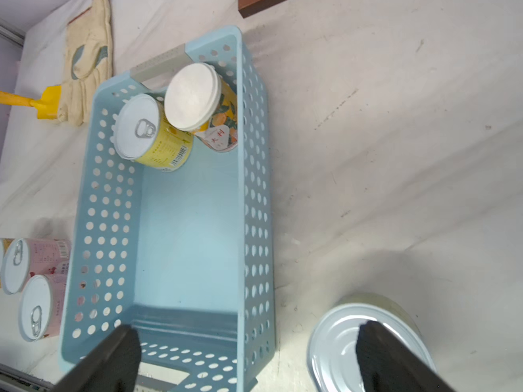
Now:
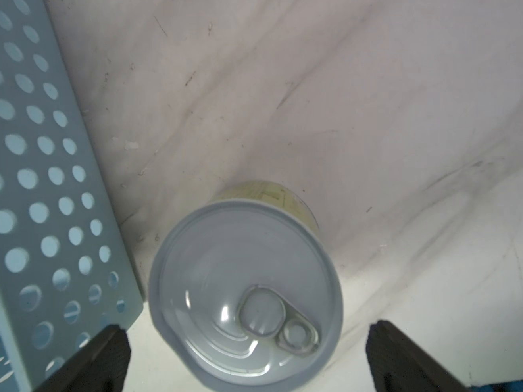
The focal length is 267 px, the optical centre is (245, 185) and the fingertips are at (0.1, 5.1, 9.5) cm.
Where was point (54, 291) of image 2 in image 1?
[250, 319]
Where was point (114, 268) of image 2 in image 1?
[268, 318]
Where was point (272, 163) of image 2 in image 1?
[394, 287]
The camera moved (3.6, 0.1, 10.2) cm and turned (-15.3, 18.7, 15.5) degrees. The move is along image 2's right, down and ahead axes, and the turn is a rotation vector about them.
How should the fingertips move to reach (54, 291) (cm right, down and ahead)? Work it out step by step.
Same point in image 1: (250, 319)
Lens distortion: small
Without the rotation = (250, 319) rotated by (15.3, -18.7, -15.5) degrees = (189, 247)
Shift in x = 189 - 54 = 135 px
Pixels from centre = 189 - 245 = -56 px
Depth = (focal length * move right - pixels from centre * move ahead) / shift = (267 * 3.6 - (-56) * 10.2) / 135 = (961.2 - (-571.2)) / 135 = 1532.4 / 135 = 11.4 cm
Right of the camera ≈ -8.2 cm
Down from the camera ≈ 4.2 cm
Offset = (right, down, depth) - fingertips = (-8.2, 4.2, 11.4) - (0.1, 5.1, 9.5) = (-8.3, -0.9, 1.9) cm
Would closing now pinch that exact spot? no
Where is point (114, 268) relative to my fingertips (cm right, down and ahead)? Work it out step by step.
Same point in image 1: (268, 318)
Lens distortion: small
Without the rotation = (268, 318) rotated by (15.3, -18.7, -15.5) degrees = (205, 240)
Shift in x = 205 - 114 = 91 px
Pixels from centre = 205 - 245 = -40 px
Depth = (focal length * move right - pixels from centre * move ahead) / shift = (267 * 3.6 - (-40) * 10.2) / 91 = (961.2 - (-408)) / 91 = 1369.2 / 91 = 15.0 cm
Right of the camera ≈ -7.4 cm
Down from the camera ≈ 4.4 cm
Offset = (right, down, depth) - fingertips = (-7.4, 4.4, 15.0) - (0.1, 5.1, 9.5) = (-7.5, -0.7, 5.5) cm
Would closing now pinch that exact spot? no
